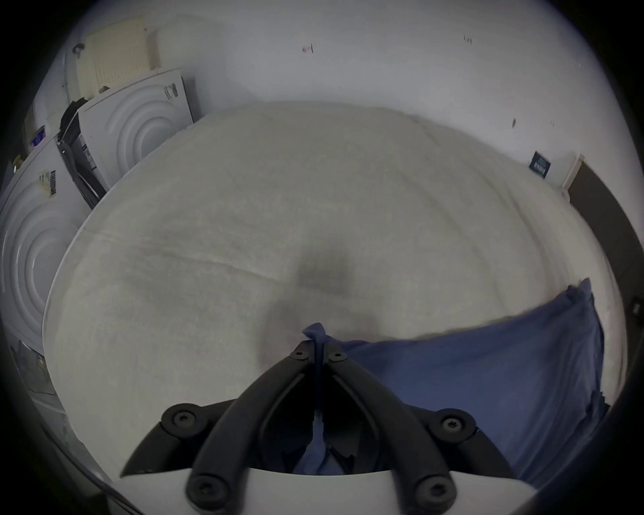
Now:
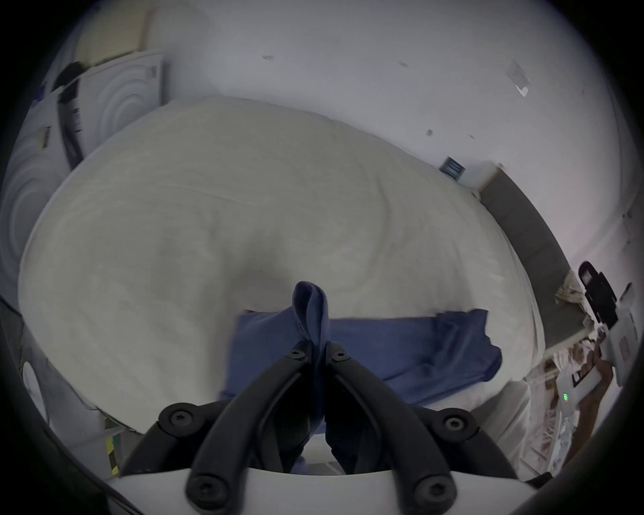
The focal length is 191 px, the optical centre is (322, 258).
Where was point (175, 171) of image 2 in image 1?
[202, 220]
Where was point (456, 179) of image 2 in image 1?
[544, 177]
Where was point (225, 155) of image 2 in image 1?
[291, 178]
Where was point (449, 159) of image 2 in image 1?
[536, 154]
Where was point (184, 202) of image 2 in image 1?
[222, 305]
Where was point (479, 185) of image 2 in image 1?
[566, 182]
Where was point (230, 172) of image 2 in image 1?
[310, 215]
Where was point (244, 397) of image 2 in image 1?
on the gripper
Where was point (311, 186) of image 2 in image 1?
[463, 232]
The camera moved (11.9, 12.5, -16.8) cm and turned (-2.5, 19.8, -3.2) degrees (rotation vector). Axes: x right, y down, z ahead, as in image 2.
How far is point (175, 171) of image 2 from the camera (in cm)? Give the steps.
Match in image 1: (202, 220)
Lens distortion: too large to triangulate
Depth: about 29.9 cm
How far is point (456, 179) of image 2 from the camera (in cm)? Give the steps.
Match in image 1: (544, 177)
Lens distortion: too large to triangulate
Depth: about 106.2 cm
